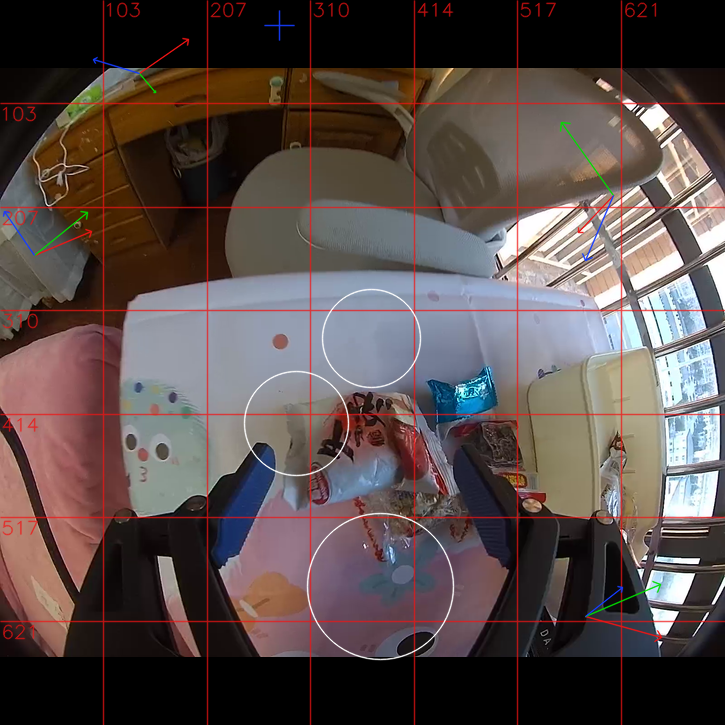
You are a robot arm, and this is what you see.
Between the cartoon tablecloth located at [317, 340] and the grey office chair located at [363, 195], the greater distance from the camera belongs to the grey office chair.
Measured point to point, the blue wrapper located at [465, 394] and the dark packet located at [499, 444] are 5.4 centimeters apart.
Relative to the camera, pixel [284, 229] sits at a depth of 45.2 centimeters.
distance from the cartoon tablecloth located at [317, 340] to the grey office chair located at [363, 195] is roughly 46.1 centimeters
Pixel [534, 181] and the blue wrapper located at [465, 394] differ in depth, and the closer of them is the blue wrapper located at [465, 394].
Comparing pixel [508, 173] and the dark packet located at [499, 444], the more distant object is pixel [508, 173].
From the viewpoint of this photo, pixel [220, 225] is 90.9 centimeters away.
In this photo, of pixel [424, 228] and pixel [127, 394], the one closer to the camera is pixel [127, 394].
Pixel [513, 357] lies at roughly 26.5 centimeters from the camera.
